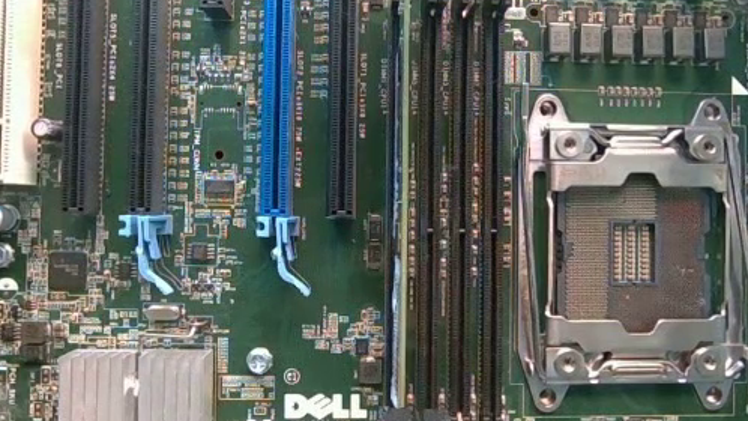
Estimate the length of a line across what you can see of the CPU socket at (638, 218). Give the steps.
Physical span ~ 8.4 cm
Opposite edges: (638, 127), (640, 384)
Span in pixels = sqrt((640 - 638)**2 + (384 - 127)**2) = 257 px
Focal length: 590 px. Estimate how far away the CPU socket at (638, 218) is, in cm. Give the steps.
Distance from the camera = focal length * physical span / span in pixels = 590 * 8.4 / 257 = 19.3 cm
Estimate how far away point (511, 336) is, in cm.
19.3
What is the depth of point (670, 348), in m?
0.192
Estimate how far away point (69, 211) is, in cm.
18.0
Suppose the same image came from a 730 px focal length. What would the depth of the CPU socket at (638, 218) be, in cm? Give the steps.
Distance from the camera = focal length * physical span / span in pixels = 730 * 8.4 / 257 = 23.9 cm
